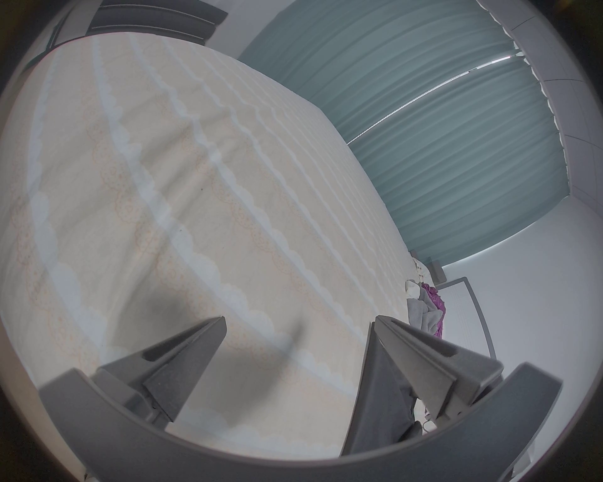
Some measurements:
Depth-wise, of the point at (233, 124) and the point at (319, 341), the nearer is the point at (319, 341).
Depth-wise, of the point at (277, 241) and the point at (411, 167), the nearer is the point at (277, 241).
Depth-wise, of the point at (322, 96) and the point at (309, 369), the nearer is the point at (309, 369).
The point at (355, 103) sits 44.2 inches from the camera.
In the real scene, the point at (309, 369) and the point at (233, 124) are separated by 11.8 inches, point to point.
